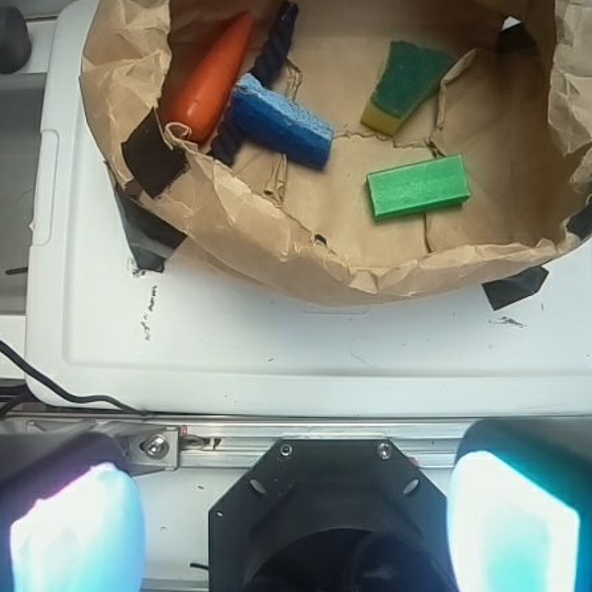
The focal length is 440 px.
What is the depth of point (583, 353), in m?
0.279
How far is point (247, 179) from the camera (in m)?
0.286
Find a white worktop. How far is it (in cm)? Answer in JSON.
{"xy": [327, 340], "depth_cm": 28.1}
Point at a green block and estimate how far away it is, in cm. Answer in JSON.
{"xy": [420, 189], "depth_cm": 27.2}
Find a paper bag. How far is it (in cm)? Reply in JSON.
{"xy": [272, 242], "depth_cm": 16.7}
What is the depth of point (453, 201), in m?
0.271
